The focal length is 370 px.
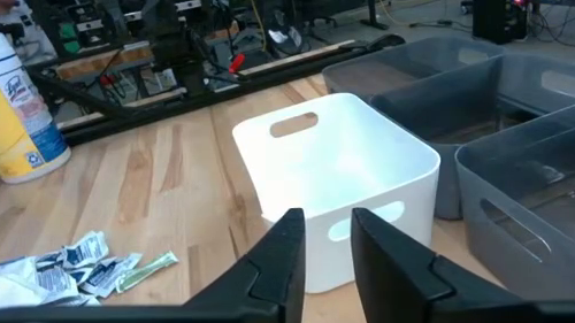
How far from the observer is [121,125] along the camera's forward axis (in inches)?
28.03

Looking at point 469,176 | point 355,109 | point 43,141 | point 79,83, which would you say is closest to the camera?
point 469,176

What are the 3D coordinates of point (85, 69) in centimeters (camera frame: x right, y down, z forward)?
(-83.4, -38.1, 157.3)

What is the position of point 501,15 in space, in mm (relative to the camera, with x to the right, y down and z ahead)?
(1754, -1193, 2978)

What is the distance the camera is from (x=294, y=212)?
0.337 ft

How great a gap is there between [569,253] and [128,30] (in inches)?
21.32

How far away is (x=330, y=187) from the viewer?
402 millimetres

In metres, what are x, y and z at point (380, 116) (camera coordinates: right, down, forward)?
(0.086, -0.042, 0.344)

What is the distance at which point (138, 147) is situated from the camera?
2.060ft

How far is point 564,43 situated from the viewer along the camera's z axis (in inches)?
110.10

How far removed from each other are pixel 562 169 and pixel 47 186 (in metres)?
0.65

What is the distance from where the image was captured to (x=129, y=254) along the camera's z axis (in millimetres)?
383

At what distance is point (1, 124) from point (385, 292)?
65.4 cm

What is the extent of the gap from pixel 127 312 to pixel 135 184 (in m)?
0.52

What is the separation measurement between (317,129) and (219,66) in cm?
41.3

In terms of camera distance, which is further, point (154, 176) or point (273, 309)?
point (154, 176)

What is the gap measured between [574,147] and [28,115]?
0.69m

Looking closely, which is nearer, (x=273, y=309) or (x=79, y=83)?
(x=273, y=309)

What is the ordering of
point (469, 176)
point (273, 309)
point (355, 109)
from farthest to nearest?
point (355, 109) → point (469, 176) → point (273, 309)

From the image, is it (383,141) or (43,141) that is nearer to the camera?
(383,141)

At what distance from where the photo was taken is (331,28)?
4.52 m

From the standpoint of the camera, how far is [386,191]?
246mm

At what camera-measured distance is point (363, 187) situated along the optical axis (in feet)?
1.27
